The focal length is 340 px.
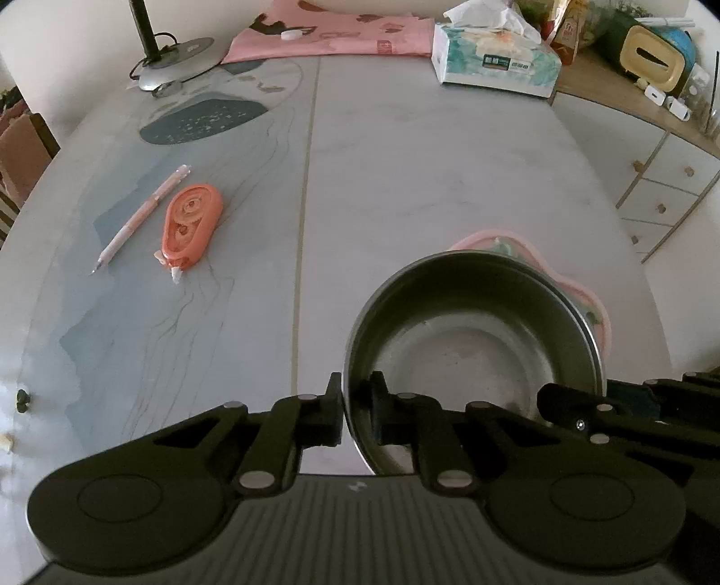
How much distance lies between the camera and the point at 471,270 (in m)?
0.16

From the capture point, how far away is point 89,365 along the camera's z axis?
20.7cm

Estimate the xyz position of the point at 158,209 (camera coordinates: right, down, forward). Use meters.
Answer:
(-0.189, -0.087, 0.276)

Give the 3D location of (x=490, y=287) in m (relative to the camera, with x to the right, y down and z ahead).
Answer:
(0.071, -0.007, 0.167)

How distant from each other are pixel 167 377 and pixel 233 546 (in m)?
0.20

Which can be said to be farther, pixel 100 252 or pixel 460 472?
pixel 100 252

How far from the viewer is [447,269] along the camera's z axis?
0.535 ft

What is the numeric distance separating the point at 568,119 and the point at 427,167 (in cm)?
32.8

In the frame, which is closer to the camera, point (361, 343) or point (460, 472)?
point (460, 472)

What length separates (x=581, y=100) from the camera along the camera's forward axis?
35.7 cm

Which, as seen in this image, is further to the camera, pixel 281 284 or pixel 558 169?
pixel 558 169

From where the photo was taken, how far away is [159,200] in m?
0.28

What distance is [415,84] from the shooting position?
14.32 inches

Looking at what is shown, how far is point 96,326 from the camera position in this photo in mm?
222

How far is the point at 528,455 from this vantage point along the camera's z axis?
0.206ft

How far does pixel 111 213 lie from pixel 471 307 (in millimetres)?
352

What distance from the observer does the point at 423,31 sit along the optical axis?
15.93 inches

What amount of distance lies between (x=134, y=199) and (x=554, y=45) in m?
0.65

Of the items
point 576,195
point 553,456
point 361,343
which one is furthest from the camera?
point 576,195

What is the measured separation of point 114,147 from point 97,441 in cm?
37.8

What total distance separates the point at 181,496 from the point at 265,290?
0.629 ft

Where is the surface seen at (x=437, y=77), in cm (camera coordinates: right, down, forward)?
(11.1, -30.1, 37.4)

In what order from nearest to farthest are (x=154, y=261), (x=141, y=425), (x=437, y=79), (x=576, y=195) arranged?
(x=141, y=425), (x=154, y=261), (x=576, y=195), (x=437, y=79)
